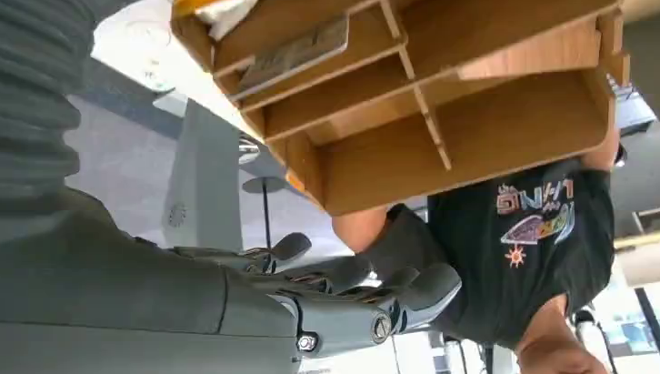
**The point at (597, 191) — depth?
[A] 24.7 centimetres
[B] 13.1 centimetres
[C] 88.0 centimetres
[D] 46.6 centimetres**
[C]

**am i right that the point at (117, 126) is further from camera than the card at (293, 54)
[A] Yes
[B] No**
[A]

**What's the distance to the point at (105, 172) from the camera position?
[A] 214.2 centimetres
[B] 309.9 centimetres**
[A]

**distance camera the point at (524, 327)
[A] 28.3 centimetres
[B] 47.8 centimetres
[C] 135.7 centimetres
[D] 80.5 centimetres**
[D]

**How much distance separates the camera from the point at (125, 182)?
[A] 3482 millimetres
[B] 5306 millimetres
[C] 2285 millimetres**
[C]

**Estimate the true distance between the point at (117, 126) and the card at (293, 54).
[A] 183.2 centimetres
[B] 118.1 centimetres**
[A]

